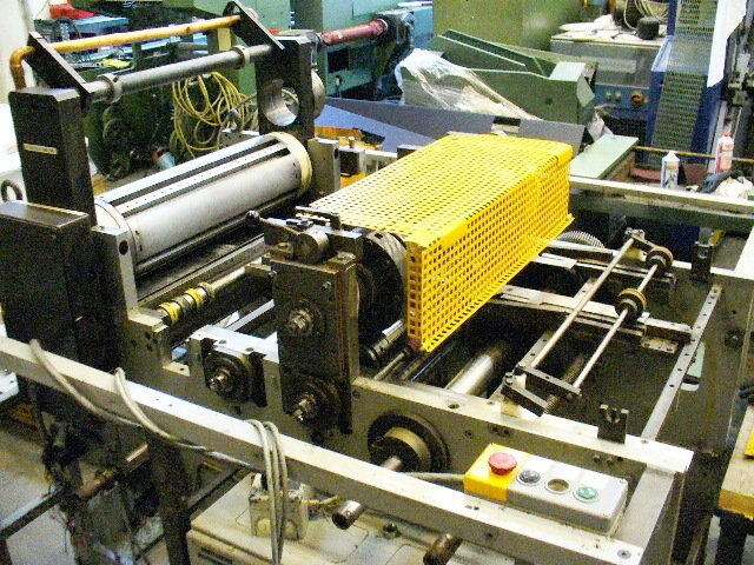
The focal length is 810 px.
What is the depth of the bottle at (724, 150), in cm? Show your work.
Edge pixels: (726, 133), (722, 171)
True span ≈ 11.3 cm
Span in the image = √((726 - 722)² + (171 - 133)²) = 38 px
Depth = focal length × true span / span in the image = 810 × 11.3 / 38 = 240.9 cm
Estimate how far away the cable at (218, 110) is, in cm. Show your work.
Edge pixels: (171, 117), (257, 117)
True span ≈ 32.1 cm
Span in the image = 257 - 171 = 86 px
Depth = focal length × true span / span in the image = 810 × 32.1 / 86 = 302.3 cm
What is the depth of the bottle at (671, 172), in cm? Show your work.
Edge pixels: (671, 150), (668, 188)
True span ≈ 10.6 cm
Span in the image = √((671 - 668)² + (188 - 150)²) = 38 px
Depth = focal length × true span / span in the image = 810 × 10.6 / 38 = 225.9 cm
